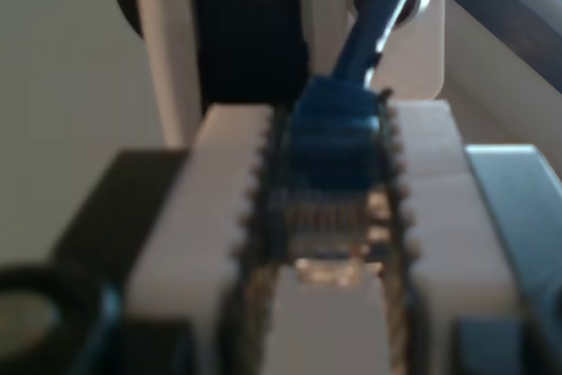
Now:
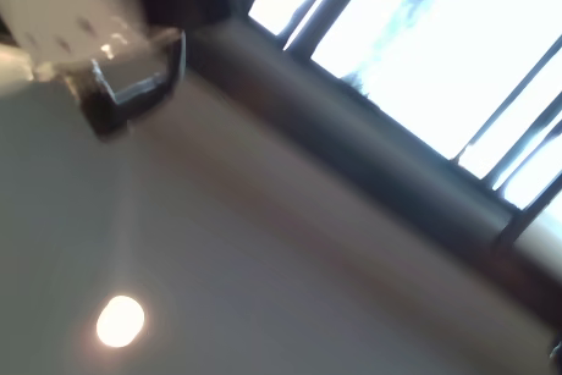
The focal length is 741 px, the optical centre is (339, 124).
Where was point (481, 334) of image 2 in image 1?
out of view
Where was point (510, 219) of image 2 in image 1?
out of view
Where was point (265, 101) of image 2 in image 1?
[540, 40]
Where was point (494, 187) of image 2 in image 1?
out of view
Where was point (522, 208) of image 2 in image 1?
out of view
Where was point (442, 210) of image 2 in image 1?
out of view
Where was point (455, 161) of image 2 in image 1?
out of view
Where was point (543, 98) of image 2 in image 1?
out of view
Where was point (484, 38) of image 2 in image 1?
out of view
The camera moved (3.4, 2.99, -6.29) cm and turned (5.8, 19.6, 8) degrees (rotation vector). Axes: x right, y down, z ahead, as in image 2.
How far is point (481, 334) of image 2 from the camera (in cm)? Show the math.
Match in image 1: out of view, so can't triangulate
Depth ≈ 253.1 cm
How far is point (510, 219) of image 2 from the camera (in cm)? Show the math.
Match in image 1: out of view, so can't triangulate
Depth ≈ 286.9 cm
